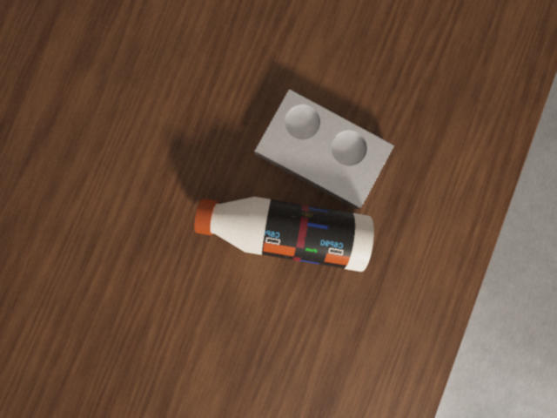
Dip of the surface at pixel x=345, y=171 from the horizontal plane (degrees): 0 degrees
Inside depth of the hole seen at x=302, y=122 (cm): 0.7 centimeters
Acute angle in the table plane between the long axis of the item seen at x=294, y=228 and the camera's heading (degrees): 82 degrees
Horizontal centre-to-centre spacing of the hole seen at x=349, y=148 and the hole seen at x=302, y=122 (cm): 4.8 centimeters
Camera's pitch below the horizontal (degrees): 87 degrees
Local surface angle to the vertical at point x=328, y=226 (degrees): 69 degrees
